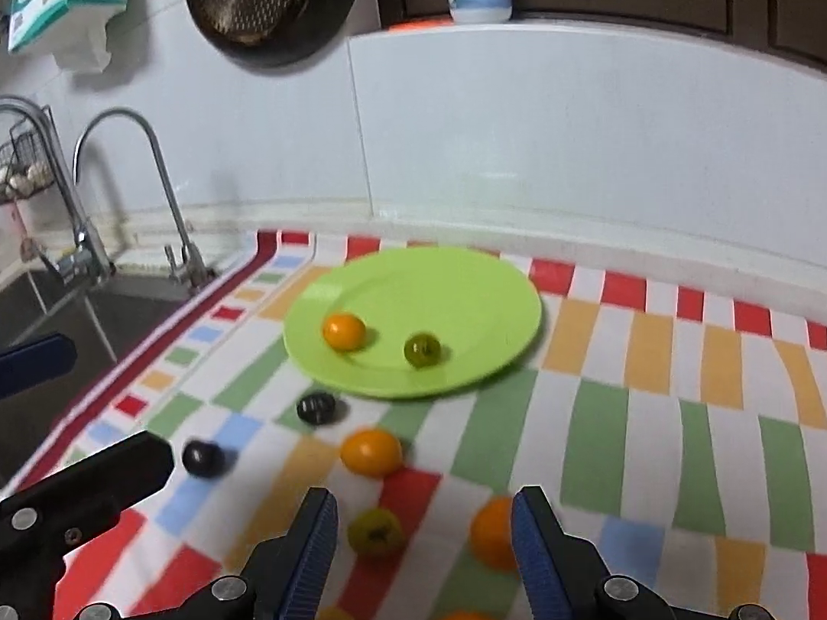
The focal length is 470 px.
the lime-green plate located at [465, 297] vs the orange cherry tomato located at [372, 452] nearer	The orange cherry tomato.
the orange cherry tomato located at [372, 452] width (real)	3.8 centimeters.
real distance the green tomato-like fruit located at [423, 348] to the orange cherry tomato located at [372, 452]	9.7 centimeters.
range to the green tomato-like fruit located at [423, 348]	34.1 centimeters.
